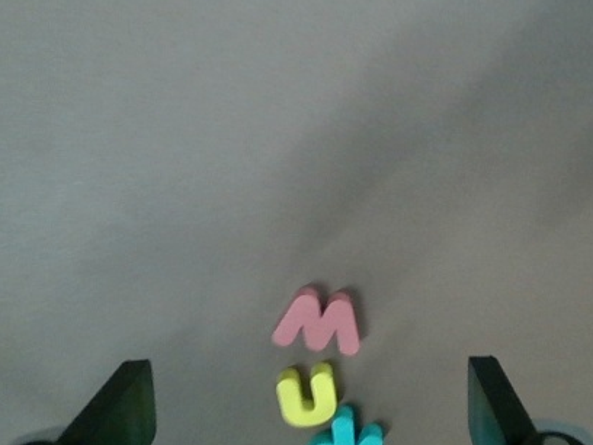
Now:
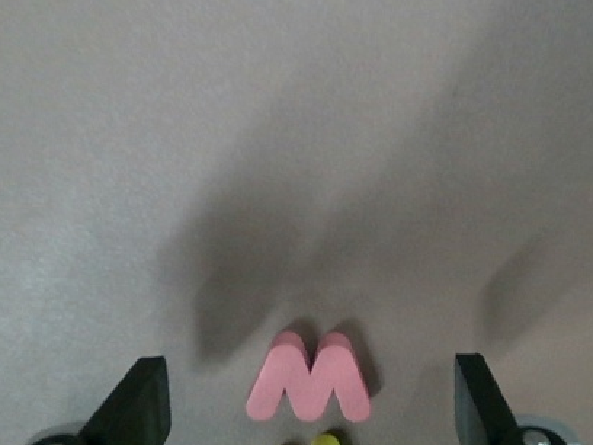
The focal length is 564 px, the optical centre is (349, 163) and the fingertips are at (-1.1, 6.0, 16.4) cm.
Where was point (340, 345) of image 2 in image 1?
[346, 300]
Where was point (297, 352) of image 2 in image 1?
[314, 301]
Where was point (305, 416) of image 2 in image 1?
[313, 347]
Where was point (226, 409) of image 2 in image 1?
[256, 336]
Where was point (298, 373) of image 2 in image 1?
[313, 316]
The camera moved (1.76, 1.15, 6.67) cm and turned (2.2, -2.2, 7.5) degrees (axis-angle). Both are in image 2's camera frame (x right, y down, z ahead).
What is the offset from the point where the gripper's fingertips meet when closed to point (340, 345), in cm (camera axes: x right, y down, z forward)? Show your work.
In image 1: (346, 300)
Lens distortion: small
Corrected for the turn = (346, 300) rotated by (-2.2, 2.2, -7.5) degrees = (387, 321)
Parallax in x = 387 − 340 = 47 px
Pixels from centre = 387 − 349 = 38 px
Depth = (focal length × move right − pixels from centre × move ahead) ÷ parallax = (564 × 1.76 − 38 × 6.67) ÷ 47 = (992.64 − 253.46) ÷ 47 = 739.18 ÷ 47 = 15.7 cm
Right of the camera = (x − centre x) × depth ÷ focal length = (340 − 349) × 15.7 ÷ 564 = -0.3 cm
Down from the camera = (y − centre y) × depth ÷ focal length = (345 − 163) × 15.7 ÷ 564 = 5.1 cm
From the fingertips = (right, down, depth) − fingertips = (-0.3, 5.1, 15.7) − (-1.1, 6.0, 16.4) = (0.8, -0.9, -0.7) cm
If I closed now, would that point be between the fingertips? yes
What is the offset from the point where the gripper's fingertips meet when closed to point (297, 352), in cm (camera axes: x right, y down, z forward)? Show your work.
In image 1: (314, 301)
Lens distortion: small
Corrected for the turn = (314, 301) rotated by (-2.2, 2.2, -7.5) degrees = (355, 326)
Parallax in x = 355 − 297 = 58 px
Pixels from centre = 355 − 349 = 6 px
Depth = (focal length × move right − pixels from centre × move ahead) ÷ parallax = (564 × 1.76 − 6 × 6.67) ÷ 58 = (992.64 − 40.02) ÷ 58 = 952.62 ÷ 58 = 16.4 cm
Right of the camera = (x − centre x) × depth ÷ focal length = (297 − 349) × 16.4 ÷ 564 = -1.5 cm
Down from the camera = (y − centre y) × depth ÷ focal length = (352 − 163) × 16.4 ÷ 564 = 5.5 cm
From the fingertips = (right, down, depth) − fingertips = (-1.5, 5.5, 16.4) − (-1.1, 6.0, 16.4) = (-0.4, -0.5, 0.0) cm
If I closed now, would that point be between the fingertips? yes
